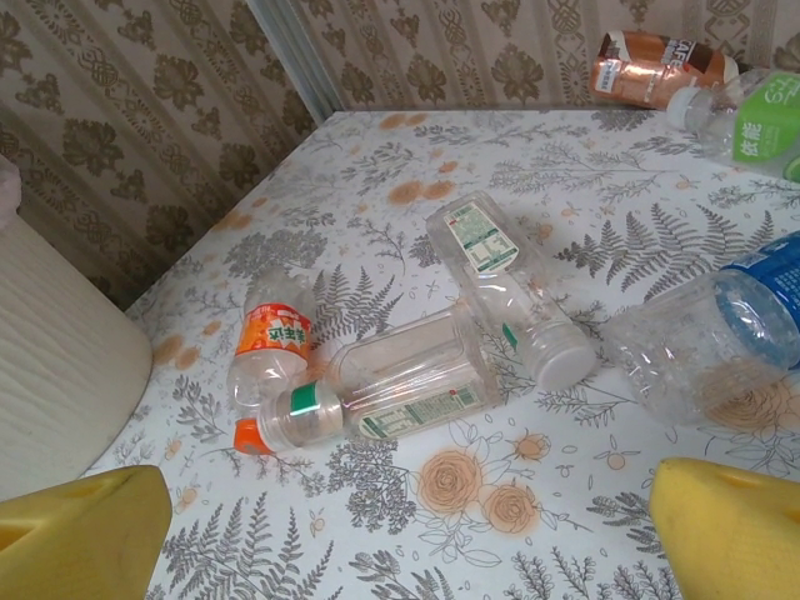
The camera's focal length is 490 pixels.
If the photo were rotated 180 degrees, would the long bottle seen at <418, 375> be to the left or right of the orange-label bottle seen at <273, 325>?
left
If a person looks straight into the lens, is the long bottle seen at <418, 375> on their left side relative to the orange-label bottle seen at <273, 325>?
yes
